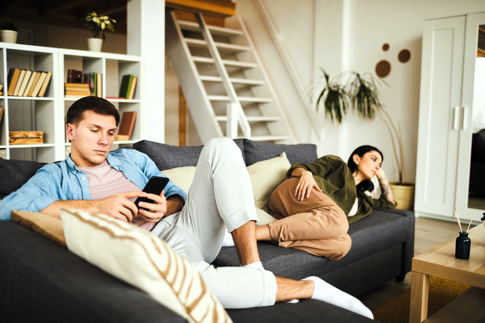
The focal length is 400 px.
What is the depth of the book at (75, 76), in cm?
341.8
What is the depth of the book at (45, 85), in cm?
323.0
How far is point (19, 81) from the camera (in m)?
3.135
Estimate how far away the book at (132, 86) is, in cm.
369.9
